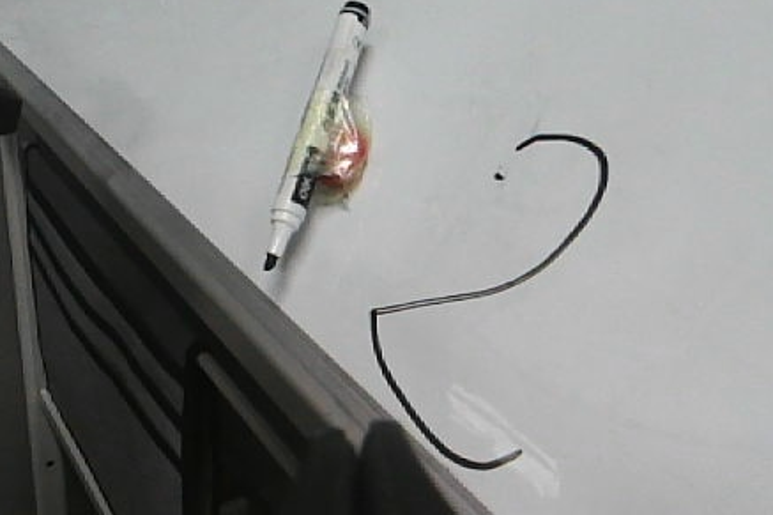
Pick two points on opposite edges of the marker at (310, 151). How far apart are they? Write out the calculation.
True size ≈ 13.2 cm
Edge pixels: (271, 268), (360, 3)
Apparent size = √((360 − 271)² + (268 − 3)²) = 280 px
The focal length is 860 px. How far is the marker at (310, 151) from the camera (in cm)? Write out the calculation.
Depth = focal length × true size / apparent size = 860 × 13.2 / 280 = 40.5 cm
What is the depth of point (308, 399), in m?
0.34
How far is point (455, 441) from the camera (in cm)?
29.7
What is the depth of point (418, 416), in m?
0.31
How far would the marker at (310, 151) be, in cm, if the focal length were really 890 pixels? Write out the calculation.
Depth = focal length × true size / apparent size = 890 × 13.2 / 280 = 42.0 cm
